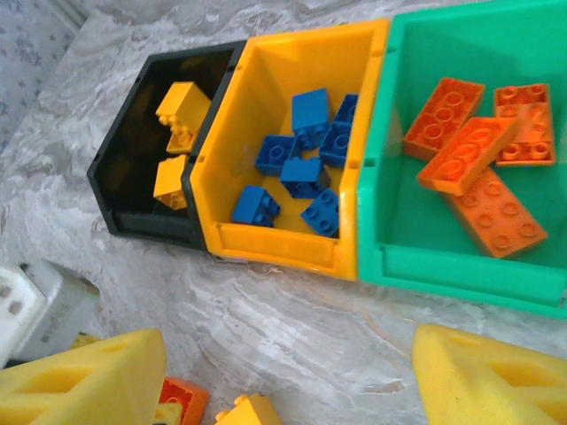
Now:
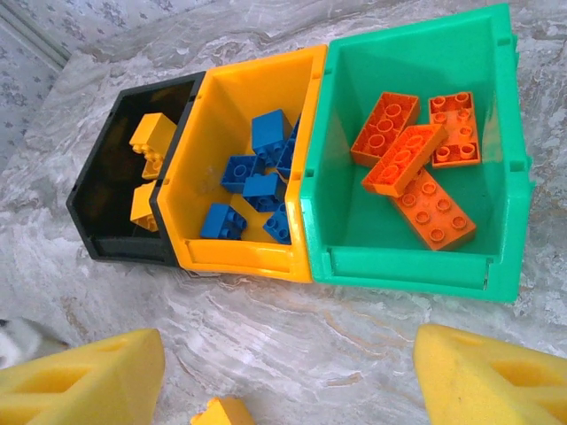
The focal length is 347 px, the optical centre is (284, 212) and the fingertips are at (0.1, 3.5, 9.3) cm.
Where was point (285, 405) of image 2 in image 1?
[317, 407]
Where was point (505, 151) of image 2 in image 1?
out of view
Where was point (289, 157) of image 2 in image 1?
[332, 141]
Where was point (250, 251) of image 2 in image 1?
[287, 241]
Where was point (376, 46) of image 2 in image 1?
[445, 24]
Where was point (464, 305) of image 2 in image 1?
[524, 320]
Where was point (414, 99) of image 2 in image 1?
[479, 88]
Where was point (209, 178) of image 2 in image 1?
[244, 158]
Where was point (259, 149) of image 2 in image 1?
[299, 130]
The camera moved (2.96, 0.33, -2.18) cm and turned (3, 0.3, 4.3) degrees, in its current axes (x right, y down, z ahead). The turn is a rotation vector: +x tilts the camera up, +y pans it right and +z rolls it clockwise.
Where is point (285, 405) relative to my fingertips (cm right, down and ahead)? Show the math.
In image 1: (317, 407)
Lens distortion: small
Without the rotation = (317, 407) rotated by (-3, -0.3, -4.3) degrees = (332, 428)
Disparity in x = 332 − 285 = 47 px
Pixels from centre = 332 − 284 = 48 px
Depth = (focal length × move right − pixels from centre × move ahead) / disparity = (347 × 2.96 − 48 × (-2.18)) / 47 = (1027.12 − (-104.64)) / 47 = 1131.76 / 47 = 24.1 cm
Right of the camera = (x − centre x) × depth / focal length = (285 − 284) × 24.1 / 347 = 0.1 cm
Down from the camera = (y − centre y) × depth / focal length = (405 − 212) × 24.1 / 347 = 13.4 cm
From the fingertips = (right, down, depth) − fingertips = (0.1, 13.4, 24.1) − (0.1, 3.5, 9.3) = (0.0, 9.9, 14.8) cm
Would the fingertips close on that exact spot? no
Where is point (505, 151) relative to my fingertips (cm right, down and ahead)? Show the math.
In image 1: out of view, so can't triangulate
Depth ≈ 17.8 cm
Right of the camera ≈ 11.5 cm
Down from the camera ≈ -3.2 cm
From the fingertips = (right, down, depth) − fingertips = (11.5, -3.2, 17.8) − (0.1, 3.5, 9.3) = (11.4, -6.7, 8.5) cm
Would the fingertips close on that exact spot? no
